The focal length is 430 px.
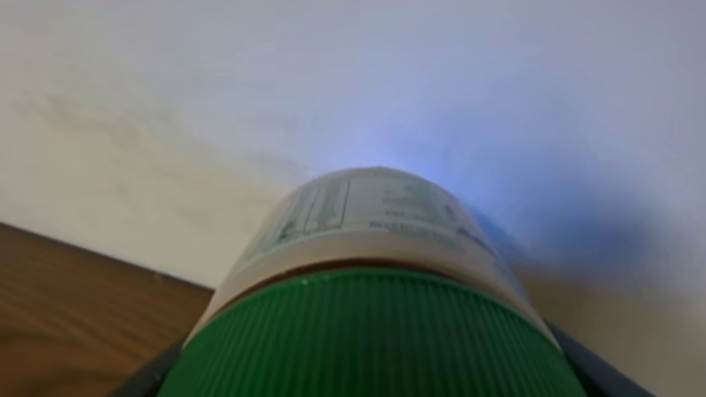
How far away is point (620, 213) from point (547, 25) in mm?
77

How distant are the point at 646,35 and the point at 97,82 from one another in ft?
0.68

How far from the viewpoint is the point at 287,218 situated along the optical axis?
95mm

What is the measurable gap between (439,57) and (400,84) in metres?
0.02

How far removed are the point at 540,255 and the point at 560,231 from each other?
0.02m

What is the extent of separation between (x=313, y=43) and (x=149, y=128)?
0.10 meters

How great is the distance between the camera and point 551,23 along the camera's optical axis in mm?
115

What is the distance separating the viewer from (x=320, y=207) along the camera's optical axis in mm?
94

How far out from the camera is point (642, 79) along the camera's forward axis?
0.385ft

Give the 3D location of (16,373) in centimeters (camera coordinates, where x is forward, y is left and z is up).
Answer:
(28.0, 22.0, -11.5)

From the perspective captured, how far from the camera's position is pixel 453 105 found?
0.471 ft

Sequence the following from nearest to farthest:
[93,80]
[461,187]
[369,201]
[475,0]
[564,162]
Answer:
[369,201] < [475,0] < [564,162] < [461,187] < [93,80]

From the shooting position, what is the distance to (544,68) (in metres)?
0.12

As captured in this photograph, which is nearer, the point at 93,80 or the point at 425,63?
the point at 425,63

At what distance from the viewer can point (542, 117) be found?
13.6cm

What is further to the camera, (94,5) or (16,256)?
(16,256)

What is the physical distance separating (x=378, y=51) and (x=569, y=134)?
0.07 metres

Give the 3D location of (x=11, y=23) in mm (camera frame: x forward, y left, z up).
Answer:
(183, 144, 74)

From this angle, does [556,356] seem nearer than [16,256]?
Yes

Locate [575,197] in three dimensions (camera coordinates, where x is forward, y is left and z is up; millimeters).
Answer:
(154, -80, 0)

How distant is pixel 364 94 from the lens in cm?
15.1

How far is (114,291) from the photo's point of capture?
0.32m

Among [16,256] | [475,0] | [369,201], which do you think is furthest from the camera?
[16,256]
